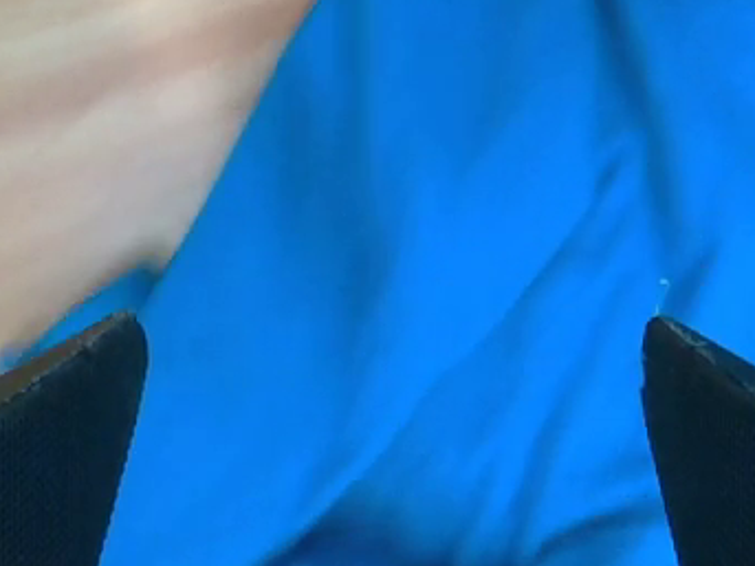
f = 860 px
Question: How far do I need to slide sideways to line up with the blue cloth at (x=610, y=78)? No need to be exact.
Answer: Estimate: 7 centimetres to the right.

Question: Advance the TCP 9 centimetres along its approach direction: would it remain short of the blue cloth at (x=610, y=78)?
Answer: Yep.

